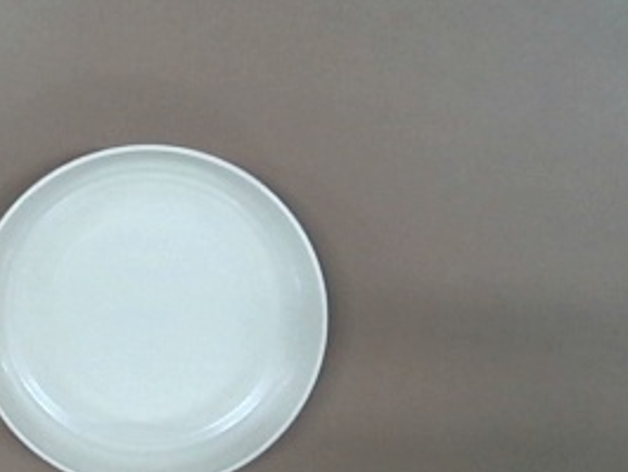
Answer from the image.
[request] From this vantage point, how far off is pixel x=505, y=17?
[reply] About 53.1 cm
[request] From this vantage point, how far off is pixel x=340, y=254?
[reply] About 53.6 cm
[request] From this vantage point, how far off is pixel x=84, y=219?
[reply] About 50.1 cm
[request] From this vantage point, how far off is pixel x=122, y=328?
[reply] About 51.7 cm
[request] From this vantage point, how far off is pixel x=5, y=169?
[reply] About 49.6 cm
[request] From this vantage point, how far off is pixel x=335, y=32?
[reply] About 51.6 cm
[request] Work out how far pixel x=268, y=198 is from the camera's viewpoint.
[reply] About 50.1 cm
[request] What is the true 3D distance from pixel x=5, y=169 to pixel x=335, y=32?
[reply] About 19.6 cm
